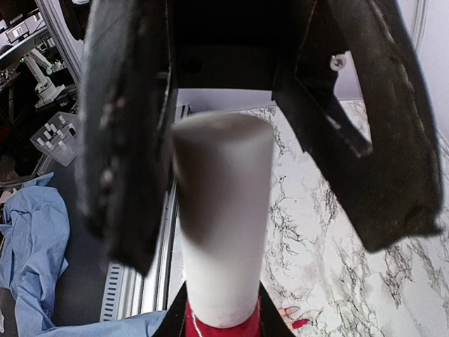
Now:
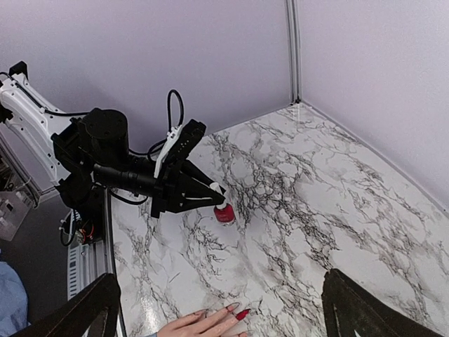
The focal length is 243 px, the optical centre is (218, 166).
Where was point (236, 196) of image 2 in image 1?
[326, 183]
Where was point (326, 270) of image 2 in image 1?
[393, 300]
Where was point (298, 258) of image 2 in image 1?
[371, 277]
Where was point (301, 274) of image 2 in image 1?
[368, 296]
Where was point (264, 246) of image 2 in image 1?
[343, 251]
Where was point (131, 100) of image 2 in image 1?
hidden
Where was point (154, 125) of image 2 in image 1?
hidden
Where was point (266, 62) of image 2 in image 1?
hidden
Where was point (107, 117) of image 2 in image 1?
moved
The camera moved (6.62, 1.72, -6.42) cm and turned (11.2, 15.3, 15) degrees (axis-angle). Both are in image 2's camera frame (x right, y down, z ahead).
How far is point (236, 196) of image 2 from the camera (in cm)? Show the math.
Match in image 1: (326, 183)
Lens distortion: too large to triangulate
Depth by eye ≈ 55.5 cm
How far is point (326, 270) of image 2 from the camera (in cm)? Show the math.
Match in image 1: (393, 300)
Lens distortion: too large to triangulate
Depth by eye ≈ 37.8 cm
